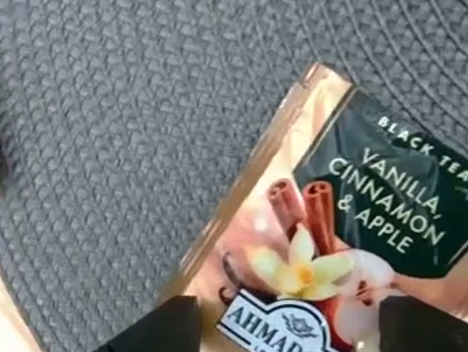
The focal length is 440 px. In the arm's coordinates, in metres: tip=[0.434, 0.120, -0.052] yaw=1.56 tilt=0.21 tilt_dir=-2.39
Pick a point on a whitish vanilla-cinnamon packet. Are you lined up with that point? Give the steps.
Whitish vanilla-cinnamon packet: pixel (363, 219)
Where the gripper would land: (291, 304)
Error right in the picture ≈ 0.016 m
Error up in the picture ≈ 0.022 m
Picture right, in the arm's axes = (cos(yaw), sin(yaw)) = (cos(1.56), sin(1.56)) = (0.011, 1.000)
Picture up, in the arm's axes = (-sin(yaw), cos(yaw)) = (-1.000, 0.011)
Move = error right × picture right + error up × picture up = 0.016 × (0.011, 1.000) + 0.022 × (-1.000, 0.011) = (-0.022, 0.016) m
Goal = tip + move = (0.434, 0.120) + (-0.022, 0.016) = (0.412, 0.136) m
Distance to move = √((-0.022)² + 0.016²) = 0.027 m
Lined up (within 0.02 m)? 0.027 ≥ 0.02, so no
